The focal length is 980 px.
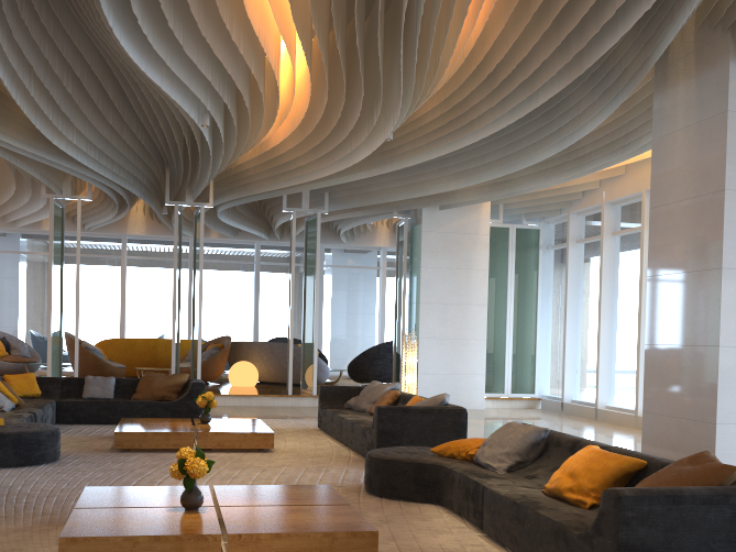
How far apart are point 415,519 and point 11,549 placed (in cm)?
257

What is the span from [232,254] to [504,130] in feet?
42.2

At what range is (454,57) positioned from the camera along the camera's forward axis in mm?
9751

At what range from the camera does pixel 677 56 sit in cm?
869

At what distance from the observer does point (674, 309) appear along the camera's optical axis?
843cm

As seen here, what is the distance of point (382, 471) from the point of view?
7.35 metres

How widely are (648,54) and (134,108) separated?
22.4 ft

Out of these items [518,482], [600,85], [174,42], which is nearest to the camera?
[518,482]

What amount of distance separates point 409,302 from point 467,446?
10.5 metres

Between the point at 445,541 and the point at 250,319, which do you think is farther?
the point at 250,319

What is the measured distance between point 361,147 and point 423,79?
312 centimetres

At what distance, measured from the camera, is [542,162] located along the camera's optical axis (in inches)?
545

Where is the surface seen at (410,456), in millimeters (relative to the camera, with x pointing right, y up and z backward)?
(330, -1391, -7414)

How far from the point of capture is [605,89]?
9.69m

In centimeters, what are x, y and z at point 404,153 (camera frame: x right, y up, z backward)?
(48, 160, -1299)

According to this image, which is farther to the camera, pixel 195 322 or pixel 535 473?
pixel 195 322

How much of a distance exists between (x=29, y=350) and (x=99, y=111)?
33.2 feet

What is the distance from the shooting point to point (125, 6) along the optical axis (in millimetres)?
8110

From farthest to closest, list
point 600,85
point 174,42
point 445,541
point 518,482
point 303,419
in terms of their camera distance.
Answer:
point 303,419 → point 600,85 → point 174,42 → point 518,482 → point 445,541

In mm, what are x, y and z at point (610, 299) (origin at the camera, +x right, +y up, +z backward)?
(3882, -379, -15566)

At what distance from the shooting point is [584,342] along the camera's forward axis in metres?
16.6

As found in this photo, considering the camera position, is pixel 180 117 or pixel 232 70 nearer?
pixel 232 70

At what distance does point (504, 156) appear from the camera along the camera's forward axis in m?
13.2
